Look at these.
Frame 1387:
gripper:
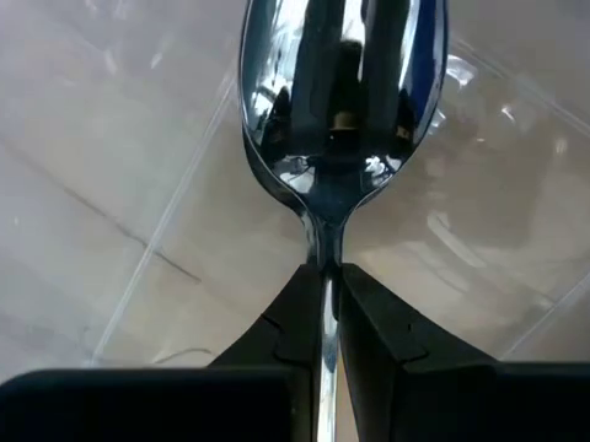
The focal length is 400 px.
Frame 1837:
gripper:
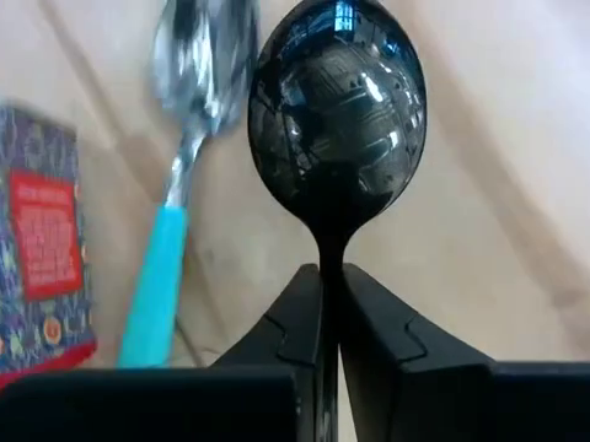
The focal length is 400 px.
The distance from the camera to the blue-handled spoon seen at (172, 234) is 13.4 centimetres.
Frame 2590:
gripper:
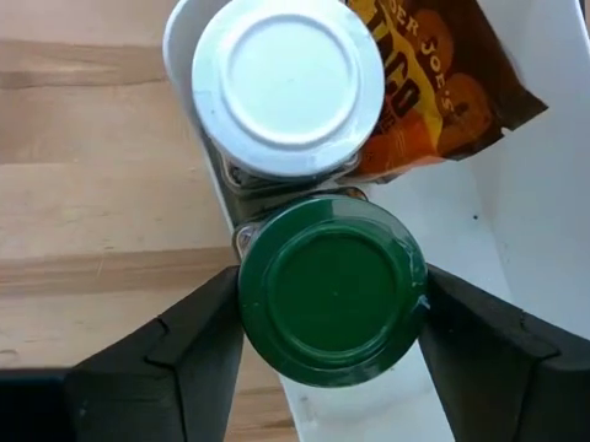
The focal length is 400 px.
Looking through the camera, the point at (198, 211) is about 19.7 centimetres away.
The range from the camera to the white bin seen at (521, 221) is 19.9 centimetres.
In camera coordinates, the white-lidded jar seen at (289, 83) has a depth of 9.0 centimetres.
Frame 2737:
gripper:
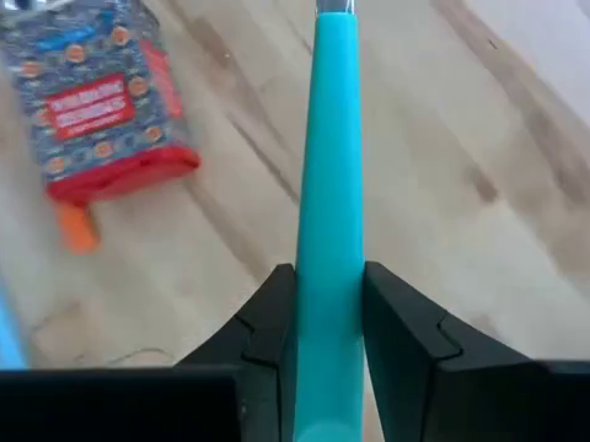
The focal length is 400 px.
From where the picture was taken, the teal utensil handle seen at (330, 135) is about 10.7 centimetres away.
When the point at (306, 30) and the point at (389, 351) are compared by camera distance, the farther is the point at (306, 30).
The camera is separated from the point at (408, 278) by 21.3 centimetres.
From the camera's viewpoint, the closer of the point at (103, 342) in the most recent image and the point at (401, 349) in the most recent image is the point at (401, 349) in the most recent image.
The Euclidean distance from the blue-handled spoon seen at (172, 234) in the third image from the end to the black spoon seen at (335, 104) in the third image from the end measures 7.4 centimetres.
